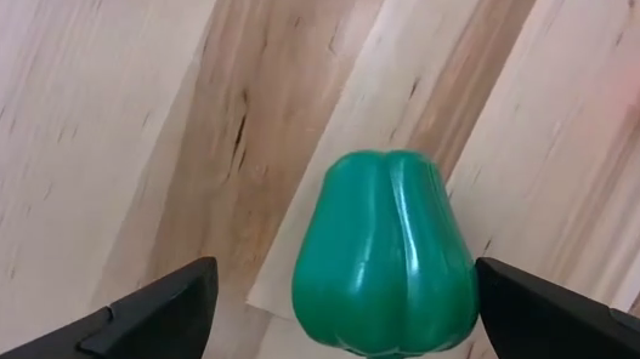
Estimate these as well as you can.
Q1. Gripper-to-green toy pepper at 383,261 alignment offset, please. Report lengths in inches. Just the number. Count right and down as positive.
A1. [+0.2, -0.5]

